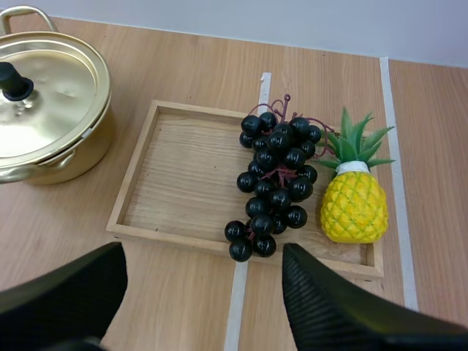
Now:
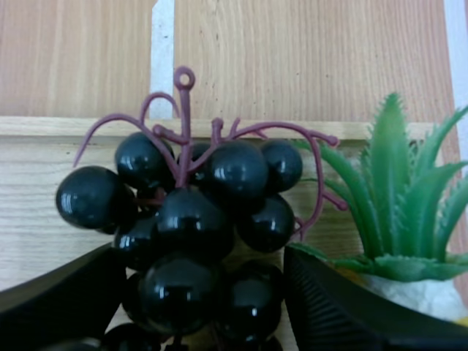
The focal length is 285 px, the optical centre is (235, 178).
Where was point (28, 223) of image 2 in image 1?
[205, 148]
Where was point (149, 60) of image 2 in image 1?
[258, 101]
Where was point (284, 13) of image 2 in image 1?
[315, 93]
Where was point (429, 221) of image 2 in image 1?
[357, 139]
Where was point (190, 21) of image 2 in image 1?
[276, 90]
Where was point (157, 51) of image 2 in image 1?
[261, 99]
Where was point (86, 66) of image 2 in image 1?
[232, 100]
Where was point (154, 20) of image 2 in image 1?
[261, 88]
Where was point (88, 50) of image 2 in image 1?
[234, 95]
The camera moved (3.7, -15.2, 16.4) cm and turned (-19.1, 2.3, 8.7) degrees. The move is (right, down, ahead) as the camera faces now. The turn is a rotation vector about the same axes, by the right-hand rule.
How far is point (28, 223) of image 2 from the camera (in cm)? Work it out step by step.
In image 1: (205, 148)
Lens distortion: small
Without the rotation = (205, 148) rotated by (19.1, -2.3, -8.7) degrees = (178, 51)
Disparity in y = 51 - 223 = -172 px
Pixels from centre = 51 - 178 = -127 px
Depth = (focal length * move down - pixels from centre * move ahead) / disparity = (285 * (-15.2) - (-127) * 16.4) / (-172) = (-4332 - (-2082.8)) / (-172) = -2249.2 / (-172) = 13.1 cm
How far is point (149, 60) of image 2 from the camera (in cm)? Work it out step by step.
In image 1: (258, 101)
Lens distortion: small
Without the rotation = (258, 101) rotated by (19.1, -2.3, -8.7) degrees = (227, -18)
Disparity in x = 227 - 149 = 78 px
Pixels from centre = 227 - 235 = -8 px
Depth = (focal length * move right - pixels from centre * move ahead) / disparity = (285 * 3.7 - (-8) * 16.4) / 78 = (1054.5 - (-131.2)) / 78 = 1185.7 / 78 = 15.2 cm
